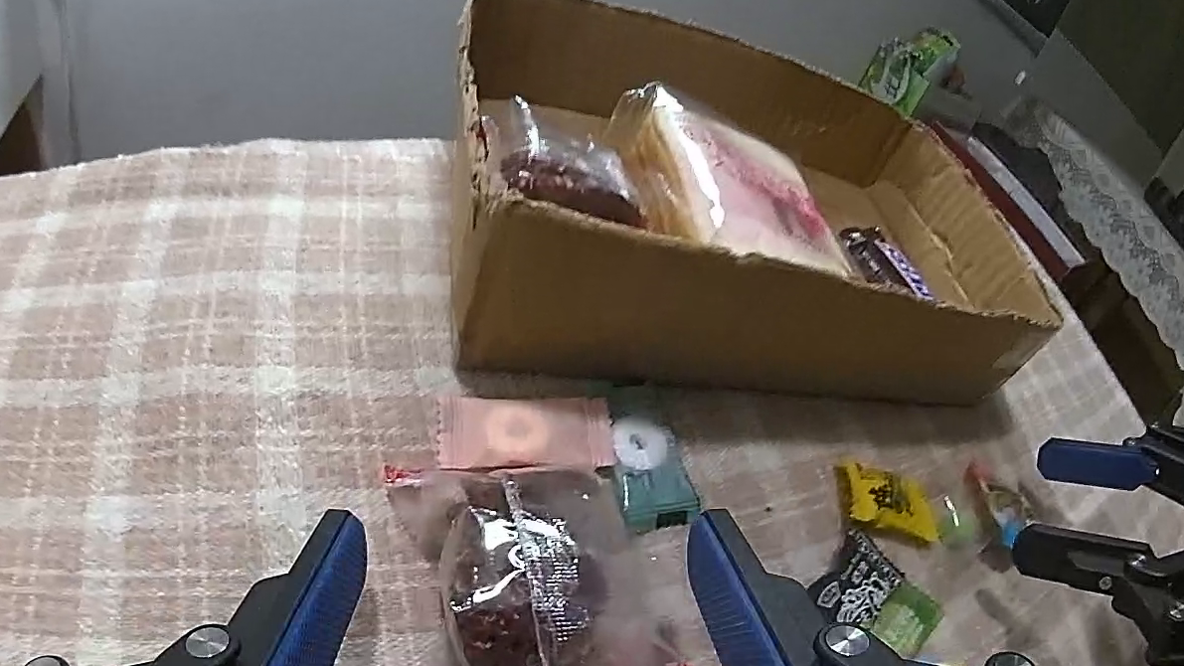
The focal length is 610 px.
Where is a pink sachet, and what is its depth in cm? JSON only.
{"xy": [480, 433], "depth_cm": 16.7}
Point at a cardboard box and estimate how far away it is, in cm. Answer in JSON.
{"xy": [552, 289], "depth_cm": 15.2}
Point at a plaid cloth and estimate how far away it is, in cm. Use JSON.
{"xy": [50, 411], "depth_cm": 13.6}
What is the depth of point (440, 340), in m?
0.19
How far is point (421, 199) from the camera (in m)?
0.23
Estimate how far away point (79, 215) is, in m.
0.18
